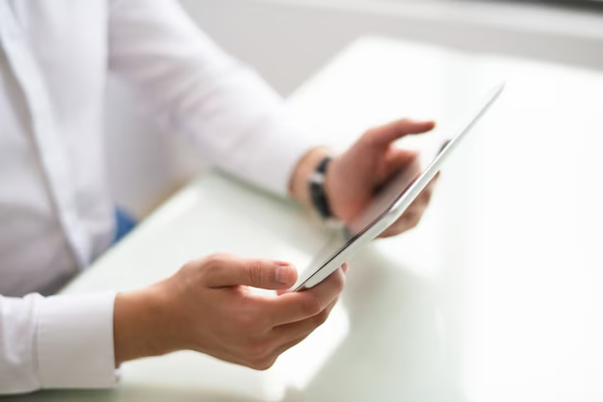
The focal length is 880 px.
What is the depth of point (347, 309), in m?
0.782
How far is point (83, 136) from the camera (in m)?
0.964
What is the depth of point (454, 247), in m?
0.842
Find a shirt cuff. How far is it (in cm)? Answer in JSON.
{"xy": [76, 341], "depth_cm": 72.7}
